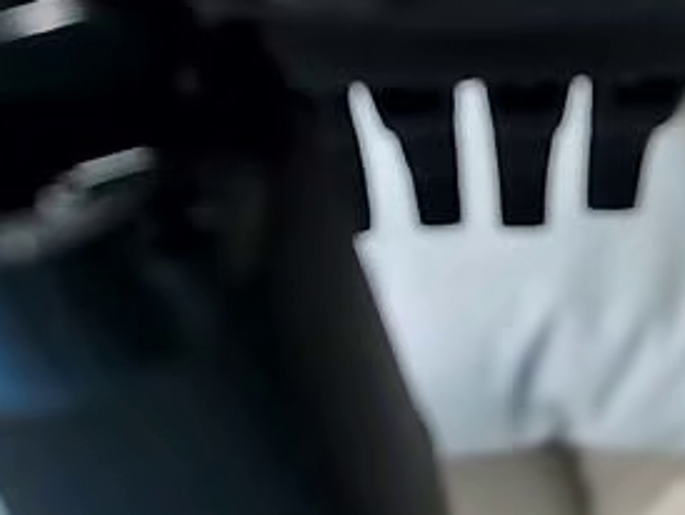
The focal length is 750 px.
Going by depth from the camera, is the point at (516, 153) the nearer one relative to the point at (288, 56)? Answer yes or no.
no

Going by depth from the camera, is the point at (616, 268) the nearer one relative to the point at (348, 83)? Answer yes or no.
no

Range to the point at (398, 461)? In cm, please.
7.9 centimetres

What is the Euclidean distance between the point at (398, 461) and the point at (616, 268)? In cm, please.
27.8 centimetres

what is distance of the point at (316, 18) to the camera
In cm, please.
6.3 centimetres

